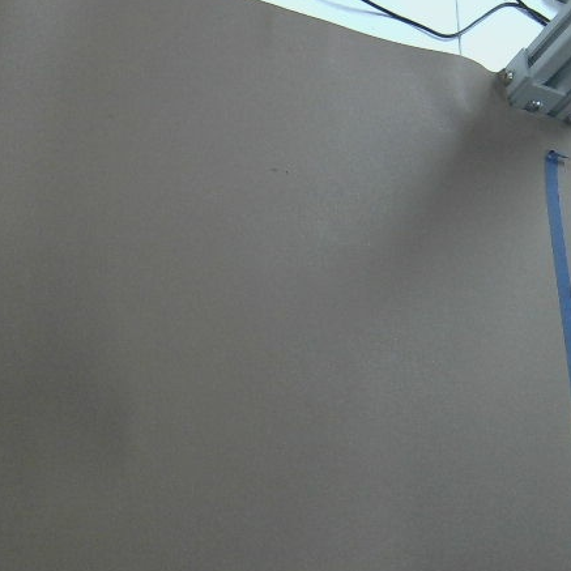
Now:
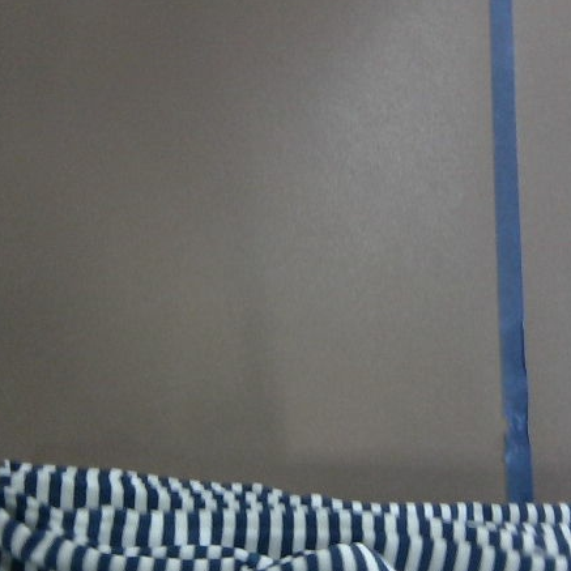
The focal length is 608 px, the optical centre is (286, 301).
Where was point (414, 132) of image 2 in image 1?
[526, 410]
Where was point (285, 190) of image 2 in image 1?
[451, 457]
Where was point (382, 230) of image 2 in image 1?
[514, 485]
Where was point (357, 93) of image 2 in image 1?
[487, 383]
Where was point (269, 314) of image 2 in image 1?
[451, 552]
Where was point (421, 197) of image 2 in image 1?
[535, 459]
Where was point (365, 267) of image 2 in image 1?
[507, 513]
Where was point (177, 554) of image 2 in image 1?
out of view
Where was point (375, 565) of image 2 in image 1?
out of view
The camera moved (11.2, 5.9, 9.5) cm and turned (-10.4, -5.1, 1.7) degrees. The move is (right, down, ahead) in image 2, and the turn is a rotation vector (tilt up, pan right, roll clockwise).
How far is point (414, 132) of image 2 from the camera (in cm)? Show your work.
Same point in image 1: (526, 410)
Lens distortion: small
Without the rotation = (526, 410) rotated by (10.4, 5.1, -1.7) degrees = (588, 292)
Disparity in x = 588 - 414 = 174 px
Pixels from centre = 588 - 286 = 302 px
Depth = (focal length * move right - pixels from centre * move ahead) / disparity = (608 * 11.2 - 302 * 9.5) / 174 = (6809.6 - 2869) / 174 = 3940.6 / 174 = 22.6 cm
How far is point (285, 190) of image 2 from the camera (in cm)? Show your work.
Same point in image 1: (451, 457)
Lens distortion: small
Without the rotation = (451, 457) rotated by (10.4, 5.1, -1.7) degrees = (508, 340)
Disparity in x = 508 - 285 = 223 px
Pixels from centre = 508 - 286 = 222 px
Depth = (focal length * move right - pixels from centre * move ahead) / disparity = (608 * 11.2 - 222 * 9.5) / 223 = (6809.6 - 2109) / 223 = 4700.6 / 223 = 21.1 cm
